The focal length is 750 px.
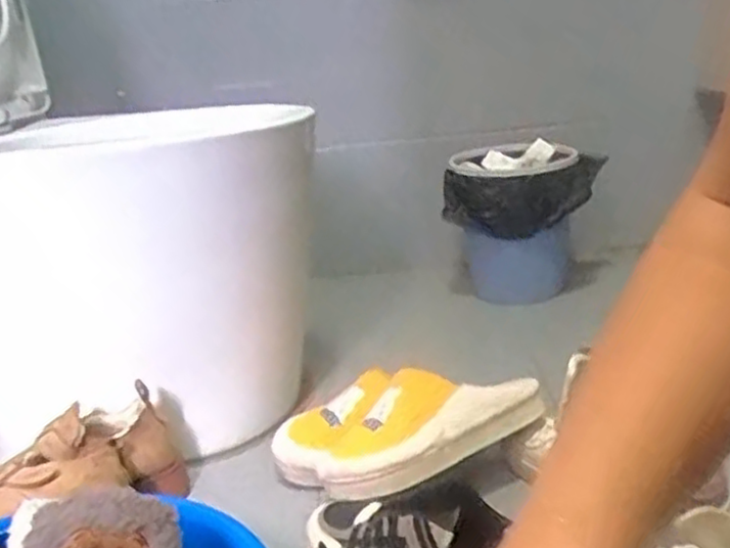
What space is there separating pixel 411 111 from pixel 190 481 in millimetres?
863

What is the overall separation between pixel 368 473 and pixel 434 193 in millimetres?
916

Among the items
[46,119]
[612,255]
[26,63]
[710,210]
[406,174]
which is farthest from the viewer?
[406,174]

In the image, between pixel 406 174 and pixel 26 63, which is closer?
pixel 26 63

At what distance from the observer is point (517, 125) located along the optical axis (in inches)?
62.04

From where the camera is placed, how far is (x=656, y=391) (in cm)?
28.7

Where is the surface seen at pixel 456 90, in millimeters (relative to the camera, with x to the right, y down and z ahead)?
(182, -365, 1499)

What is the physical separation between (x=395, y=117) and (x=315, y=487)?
81.9cm

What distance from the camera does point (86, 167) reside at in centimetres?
92.4

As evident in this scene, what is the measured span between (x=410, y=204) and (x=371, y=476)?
875 millimetres

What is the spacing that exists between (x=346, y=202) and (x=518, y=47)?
0.492 m

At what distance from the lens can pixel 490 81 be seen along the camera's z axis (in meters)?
1.531

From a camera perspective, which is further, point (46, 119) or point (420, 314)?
point (420, 314)

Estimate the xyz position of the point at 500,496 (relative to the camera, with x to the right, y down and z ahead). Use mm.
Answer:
(146, 239, 809)

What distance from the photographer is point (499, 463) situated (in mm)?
809

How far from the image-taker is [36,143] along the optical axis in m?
0.900

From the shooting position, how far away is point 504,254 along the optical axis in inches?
46.89

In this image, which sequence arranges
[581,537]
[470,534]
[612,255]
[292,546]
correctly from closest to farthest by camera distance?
[581,537], [470,534], [292,546], [612,255]

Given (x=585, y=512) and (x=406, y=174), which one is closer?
(x=585, y=512)

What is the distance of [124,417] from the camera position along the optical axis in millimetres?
809

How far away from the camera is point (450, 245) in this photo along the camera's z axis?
1396 millimetres

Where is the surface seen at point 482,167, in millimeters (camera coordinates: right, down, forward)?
(198, -180, 1271)

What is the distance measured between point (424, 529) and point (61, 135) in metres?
0.687
